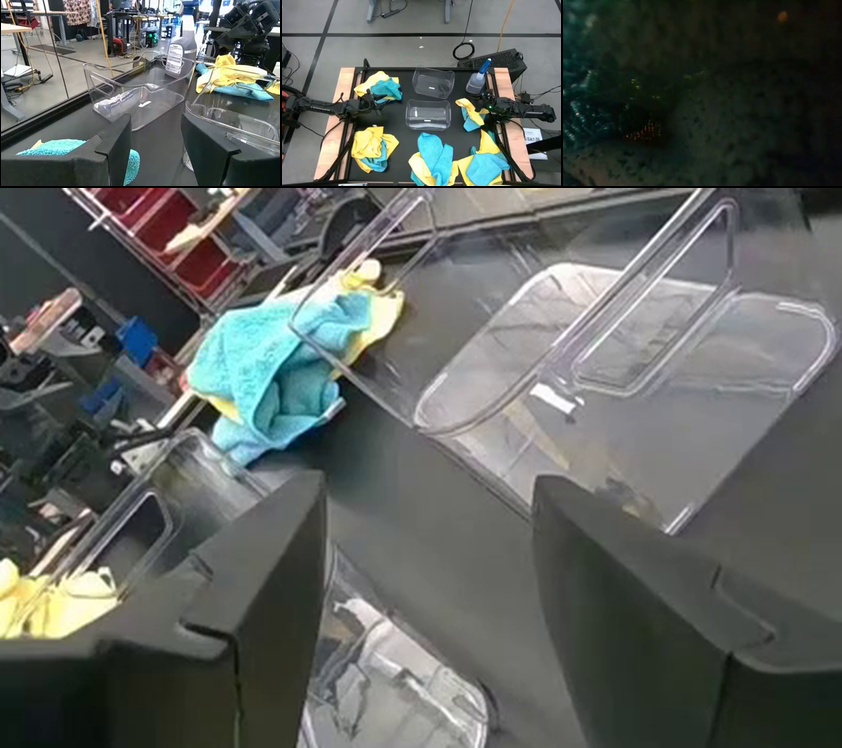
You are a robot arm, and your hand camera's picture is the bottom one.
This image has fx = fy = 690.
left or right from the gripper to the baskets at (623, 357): Right.
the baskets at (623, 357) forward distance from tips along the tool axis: 15.1cm.
